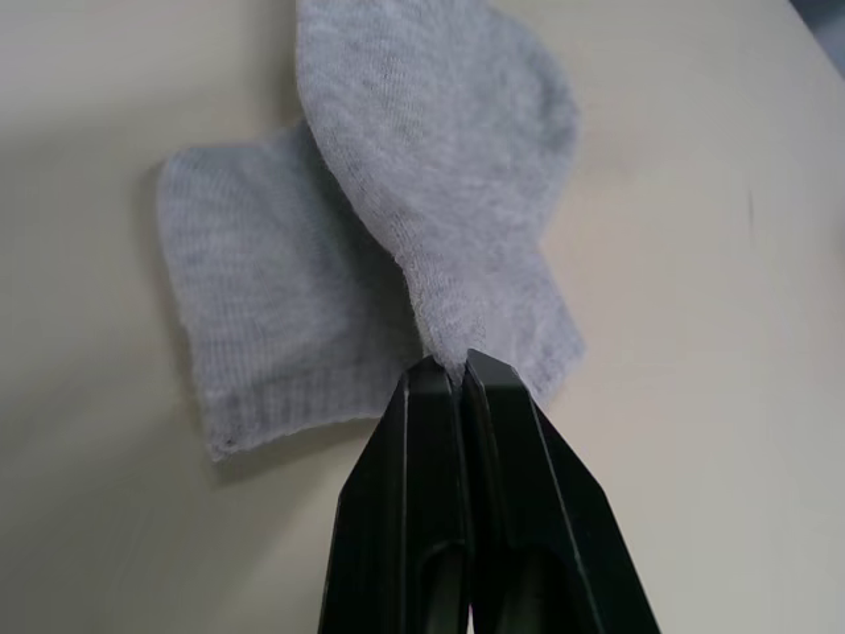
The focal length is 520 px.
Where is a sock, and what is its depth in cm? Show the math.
Position in the image: (295, 311)
Edges: (256, 142), (320, 424)
Apparent size = √((320 − 256)² + (424 − 142)²) = 289 px
Real size ≈ 6.7 cm
Distance = focal length × real size / apparent size = 520 × 6.7 / 289 = 12.1 cm
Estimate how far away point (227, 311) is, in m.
0.106
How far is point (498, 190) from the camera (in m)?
0.159
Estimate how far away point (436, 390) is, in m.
0.080
